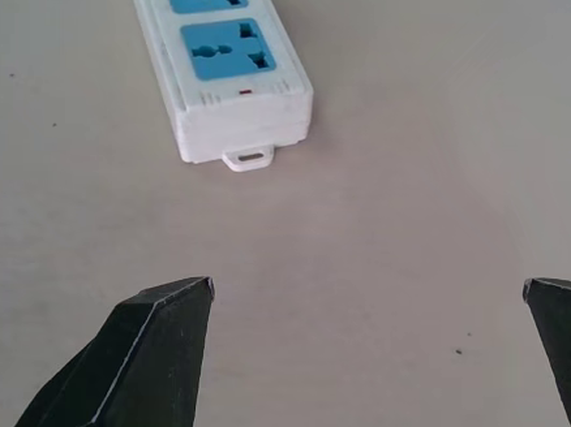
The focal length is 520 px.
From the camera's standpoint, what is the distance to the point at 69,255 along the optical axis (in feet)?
0.67

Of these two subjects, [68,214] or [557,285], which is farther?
[68,214]

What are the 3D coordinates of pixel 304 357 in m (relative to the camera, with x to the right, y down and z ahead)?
(0.007, 0.053, 0.187)

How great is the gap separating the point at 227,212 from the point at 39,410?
6.29 inches

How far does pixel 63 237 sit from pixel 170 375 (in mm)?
148

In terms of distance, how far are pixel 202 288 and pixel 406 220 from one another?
0.480ft

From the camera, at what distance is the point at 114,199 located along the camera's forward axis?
21.9 centimetres

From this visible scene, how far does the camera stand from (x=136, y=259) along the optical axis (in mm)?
205

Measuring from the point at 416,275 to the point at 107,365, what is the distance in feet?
0.54

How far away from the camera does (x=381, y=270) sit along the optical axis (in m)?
0.21

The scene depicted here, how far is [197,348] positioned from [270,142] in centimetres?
14.7

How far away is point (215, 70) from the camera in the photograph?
0.703 feet

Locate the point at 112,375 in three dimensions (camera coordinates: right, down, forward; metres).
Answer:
(-0.021, 0.020, 0.065)

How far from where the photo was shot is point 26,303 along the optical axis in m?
0.19

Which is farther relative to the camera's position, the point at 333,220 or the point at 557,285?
the point at 333,220

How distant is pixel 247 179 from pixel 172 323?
0.15 meters

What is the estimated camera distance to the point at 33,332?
0.614 feet

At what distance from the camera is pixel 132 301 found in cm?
8.0

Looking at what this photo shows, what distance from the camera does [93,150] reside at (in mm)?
231

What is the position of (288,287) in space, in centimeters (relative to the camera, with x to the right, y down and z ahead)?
(0.2, 2.9, 20.4)

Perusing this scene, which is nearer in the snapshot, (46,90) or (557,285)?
(557,285)
